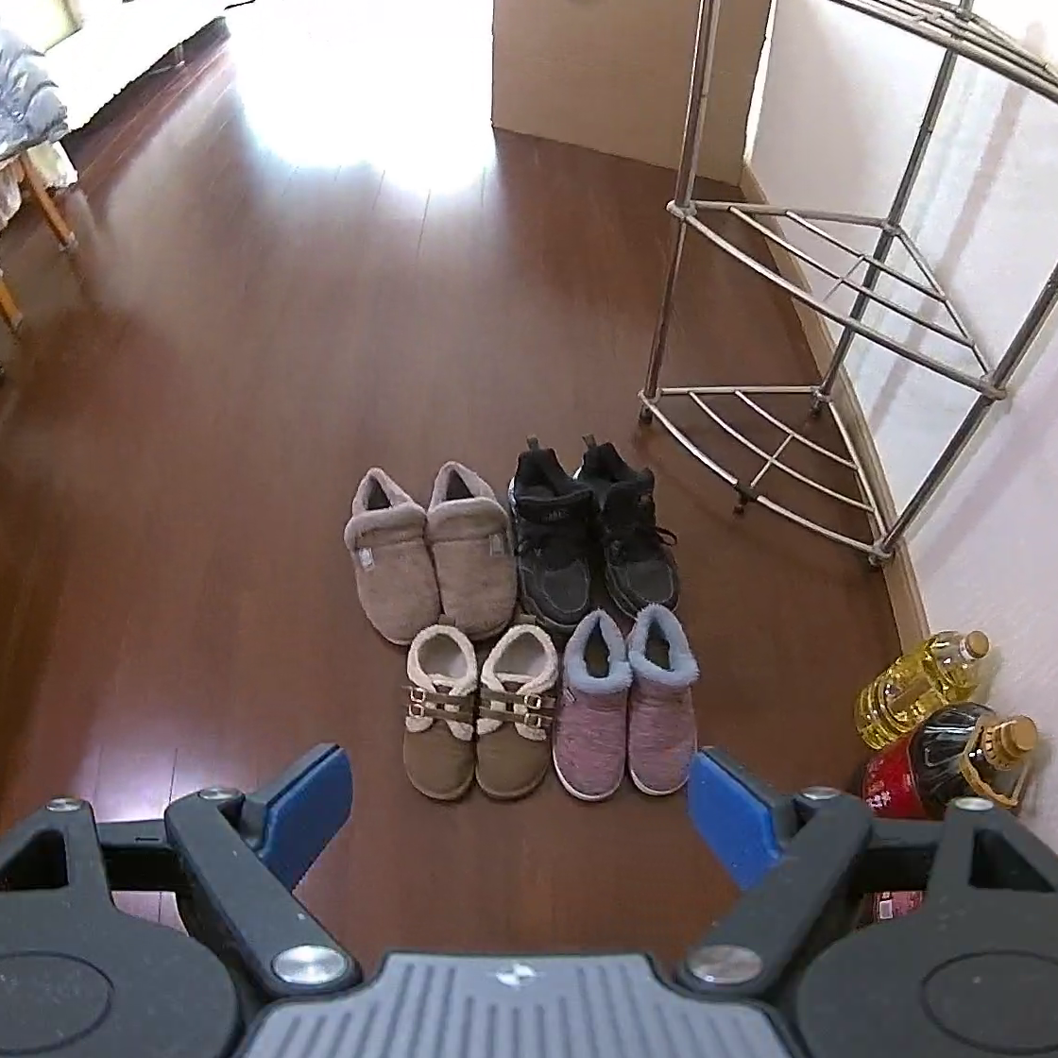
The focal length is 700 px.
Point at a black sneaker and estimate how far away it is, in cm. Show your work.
Position in the image: (554, 507)
Edge pixels: (516, 534), (590, 534)
Size in pixels = 590 - 516 = 74 px
Physical size: about 10.5 cm
Depth = focal length * physical size / size in pixels = 700 * 10.5 / 74 = 99.3 cm
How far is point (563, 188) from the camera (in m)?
1.502
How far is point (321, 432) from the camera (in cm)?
112.9
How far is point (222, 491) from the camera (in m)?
1.067
